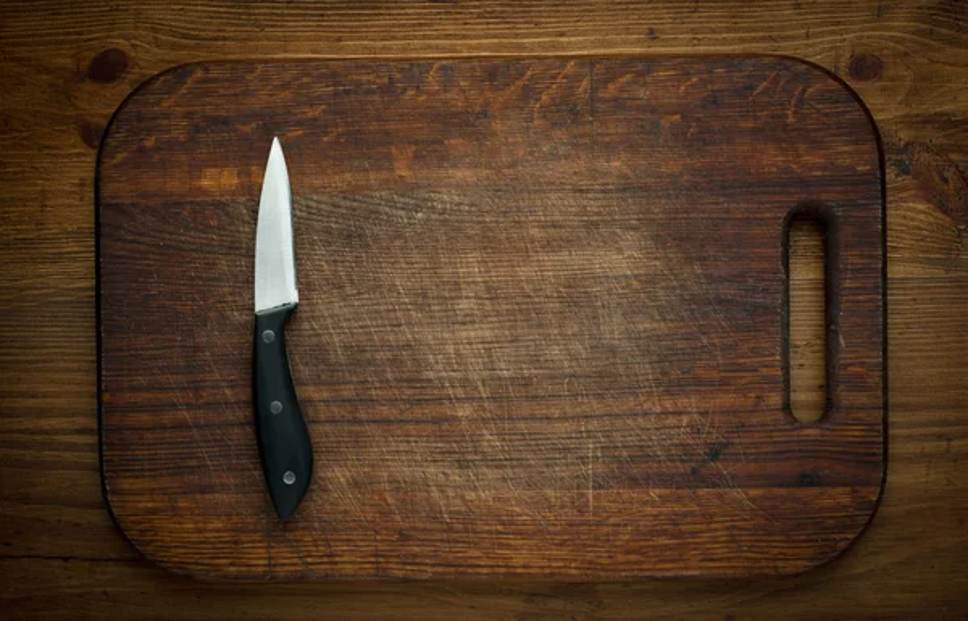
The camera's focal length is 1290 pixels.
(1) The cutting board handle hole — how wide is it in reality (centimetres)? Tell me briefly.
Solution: About 2.3 centimetres across.
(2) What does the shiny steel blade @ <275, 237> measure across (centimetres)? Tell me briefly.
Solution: Close to 1.8 centimetres.
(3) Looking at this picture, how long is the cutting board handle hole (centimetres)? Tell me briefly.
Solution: around 11.3 centimetres
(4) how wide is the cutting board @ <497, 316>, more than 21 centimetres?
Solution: Yes
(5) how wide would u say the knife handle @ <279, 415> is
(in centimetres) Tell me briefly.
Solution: Around 2.3 centimetres across.
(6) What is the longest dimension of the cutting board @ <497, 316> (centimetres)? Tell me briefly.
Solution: Somewhere around 39.7 centimetres.
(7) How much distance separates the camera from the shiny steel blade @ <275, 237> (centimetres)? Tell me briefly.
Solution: 65.1 centimetres.
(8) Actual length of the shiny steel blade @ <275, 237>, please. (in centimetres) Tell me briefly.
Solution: Around 8.5 centimetres long.
